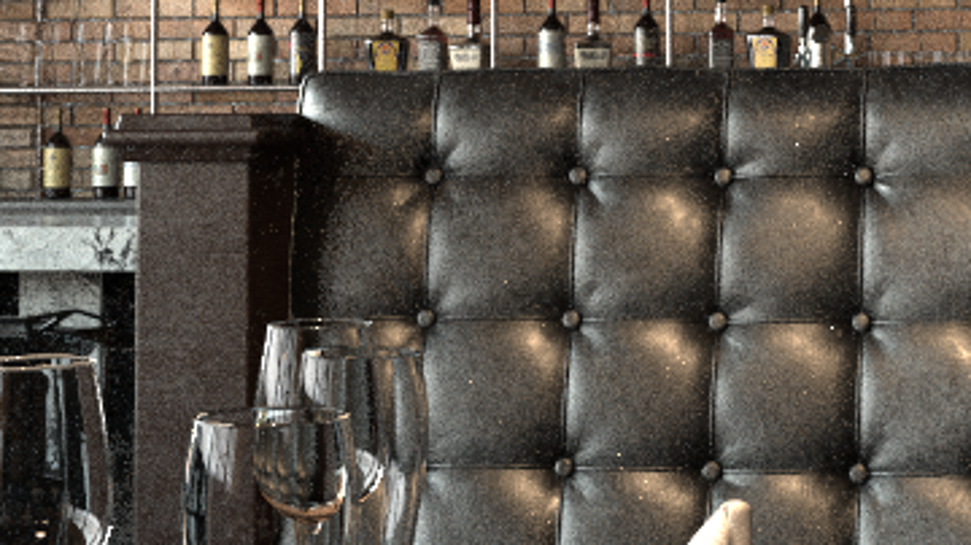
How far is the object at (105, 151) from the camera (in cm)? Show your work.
Edge pixels: (103, 113), (103, 200)
Real size ≈ 28.8 cm
Size in pixels = 200 - 113 = 87 px
Focal length ≈ 2390 px
Distance = focal length · real size / size in pixels = 2390 · 28.8 / 87 = 791.2 cm
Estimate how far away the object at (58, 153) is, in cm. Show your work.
Edge pixels: (59, 116), (56, 200)
Real size ≈ 27.8 cm
Size in pixels = √((59 - 56)² + (200 - 116)²) = 84 px
Distance = focal length · real size / size in pixels = 2390 · 27.8 / 84 = 791.0 cm
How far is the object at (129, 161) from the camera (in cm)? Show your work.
Edge pixels: (128, 116), (132, 199)
Real size ≈ 27.5 cm
Size in pixels = √((132 - 128)² + (199 - 116)²) = 83 px
Distance = focal length · real size / size in pixels = 2390 · 27.5 / 83 = 791.9 cm
